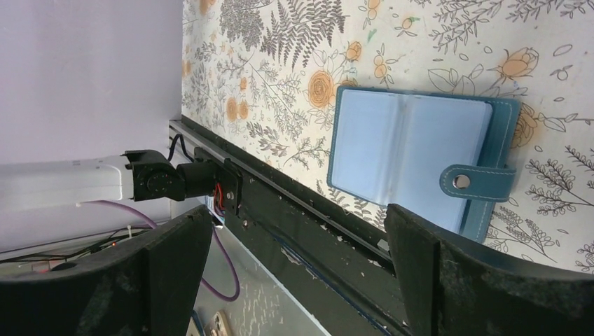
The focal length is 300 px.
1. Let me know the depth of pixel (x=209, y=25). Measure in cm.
About 53.2 centimetres.
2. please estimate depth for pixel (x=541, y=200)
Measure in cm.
About 18.5 centimetres.
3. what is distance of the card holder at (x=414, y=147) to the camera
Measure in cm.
About 23.3 centimetres.
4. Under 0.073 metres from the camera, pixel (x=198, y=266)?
No.
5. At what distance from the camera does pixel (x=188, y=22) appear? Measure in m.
About 0.617 metres.
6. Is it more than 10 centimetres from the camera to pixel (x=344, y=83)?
Yes.
